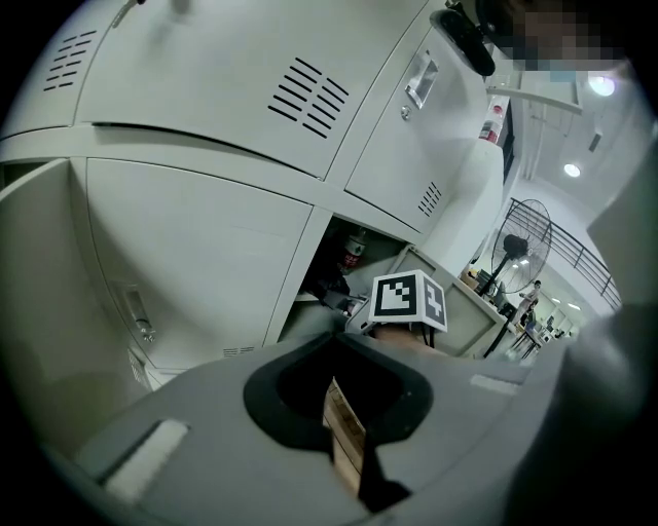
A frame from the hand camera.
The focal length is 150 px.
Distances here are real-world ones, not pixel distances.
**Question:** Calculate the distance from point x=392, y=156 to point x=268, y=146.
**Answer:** Just about 159 mm.

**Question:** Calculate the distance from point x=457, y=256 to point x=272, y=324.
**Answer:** Just about 568 mm.

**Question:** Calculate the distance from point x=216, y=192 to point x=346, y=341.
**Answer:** Just about 166 mm.

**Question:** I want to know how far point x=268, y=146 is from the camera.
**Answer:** It's 116 mm away.

